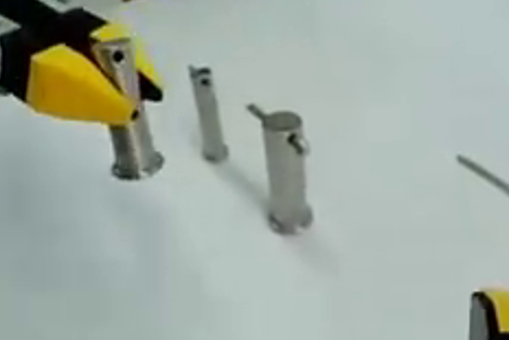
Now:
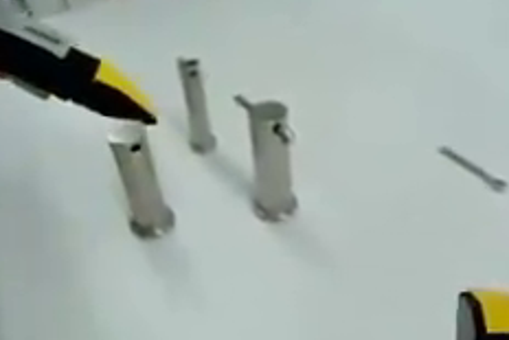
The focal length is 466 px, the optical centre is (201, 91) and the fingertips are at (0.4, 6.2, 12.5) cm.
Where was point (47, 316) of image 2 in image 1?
[53, 324]
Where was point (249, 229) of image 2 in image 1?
[262, 240]
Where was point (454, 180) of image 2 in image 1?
[470, 189]
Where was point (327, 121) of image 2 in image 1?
[341, 131]
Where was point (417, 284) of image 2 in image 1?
[432, 294]
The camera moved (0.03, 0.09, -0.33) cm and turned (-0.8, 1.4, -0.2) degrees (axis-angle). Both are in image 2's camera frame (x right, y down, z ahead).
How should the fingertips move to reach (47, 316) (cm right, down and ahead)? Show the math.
In image 1: (53, 324)
Lens distortion: too large to triangulate
Depth by eye ~ 20.8 cm
Right of the camera ~ -7.9 cm
Down from the camera ~ 11.5 cm
From the fingertips = (right, down, depth) - fingertips = (-7.9, 11.5, 20.8) - (0.4, 6.2, 12.5) = (-8.3, 5.3, 8.3) cm
Would the fingertips close on that exact spot? no
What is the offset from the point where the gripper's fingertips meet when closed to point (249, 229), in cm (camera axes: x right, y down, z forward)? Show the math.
In image 1: (262, 240)
Lens distortion: small
Corrected for the turn = (262, 240) rotated by (0.8, -1.4, 0.2) degrees = (250, 233)
Parallax in y = 233 - 229 = 4 px, too small to triangulate
Depth by eye ~ 24.6 cm
Right of the camera ~ 2.6 cm
Down from the camera ~ 7.5 cm
From the fingertips = (right, down, depth) - fingertips = (2.6, 7.5, 24.6) - (0.4, 6.2, 12.5) = (2.2, 1.3, 12.1) cm
Would the fingertips close on that exact spot? no
